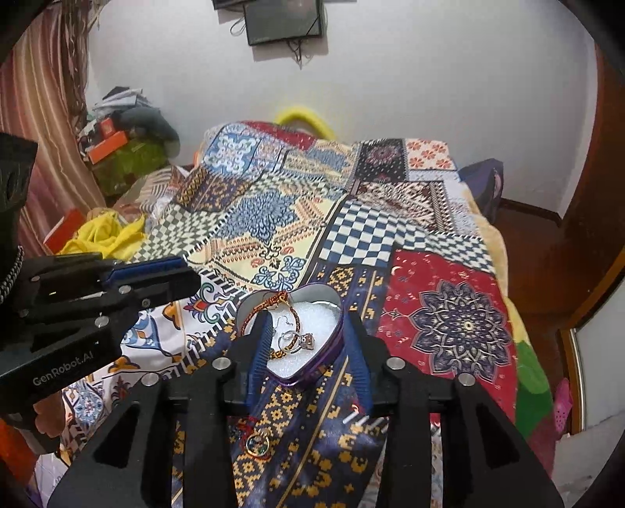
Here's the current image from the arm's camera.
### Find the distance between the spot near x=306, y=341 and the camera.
Roughly 19.2 cm from the viewpoint.

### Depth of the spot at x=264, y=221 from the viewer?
32.7 cm.

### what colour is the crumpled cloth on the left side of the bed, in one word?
yellow

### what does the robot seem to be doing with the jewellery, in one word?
sorting

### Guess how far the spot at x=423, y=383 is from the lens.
It's 6.5 cm away.

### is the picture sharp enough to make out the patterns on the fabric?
yes, the patterns on the fabric are clear and well lit.

